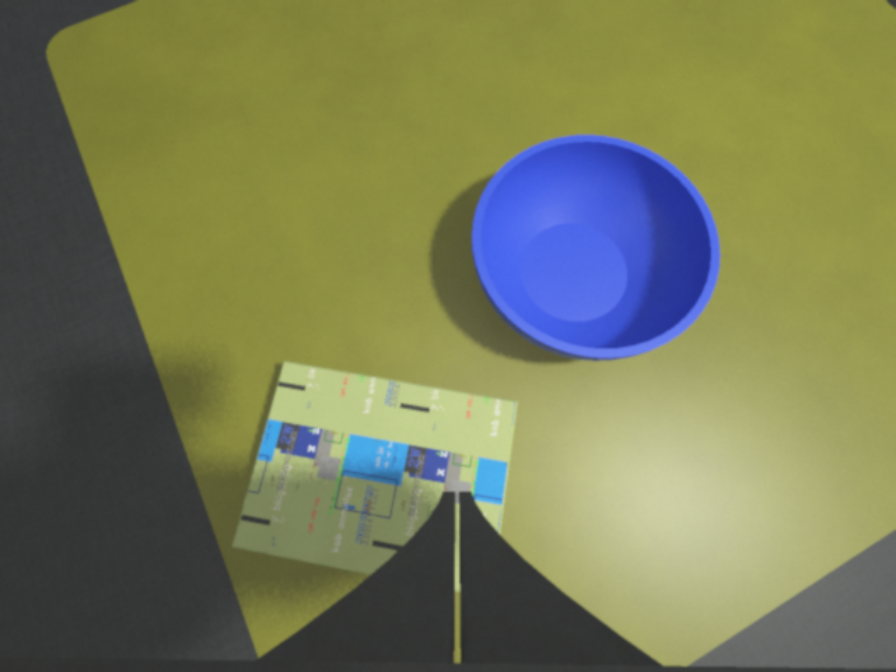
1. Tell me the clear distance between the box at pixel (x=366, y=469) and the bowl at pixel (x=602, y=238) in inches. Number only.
0.9
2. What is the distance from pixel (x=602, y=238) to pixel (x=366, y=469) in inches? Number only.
5.9
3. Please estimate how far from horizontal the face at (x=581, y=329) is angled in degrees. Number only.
35
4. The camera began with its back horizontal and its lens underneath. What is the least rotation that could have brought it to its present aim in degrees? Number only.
15
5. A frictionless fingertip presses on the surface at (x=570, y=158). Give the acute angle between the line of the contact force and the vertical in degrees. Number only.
77
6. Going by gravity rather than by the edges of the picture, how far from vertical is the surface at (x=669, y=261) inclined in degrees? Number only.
39
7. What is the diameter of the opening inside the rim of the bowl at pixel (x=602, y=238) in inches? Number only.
3.6
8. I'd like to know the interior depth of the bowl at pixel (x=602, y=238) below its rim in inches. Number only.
1.3
